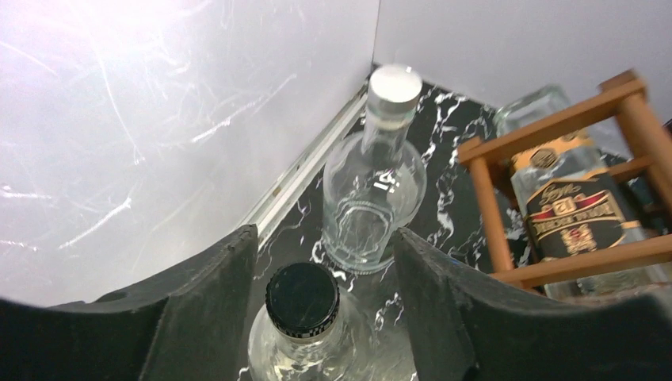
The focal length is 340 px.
Direction to move the gripper sideways, away from the silver-capped bottle at pixel (372,182): left.
To line up with the gripper, the wine rack at pixel (485,214) should be shifted sideways, as seen in the image, to the left.
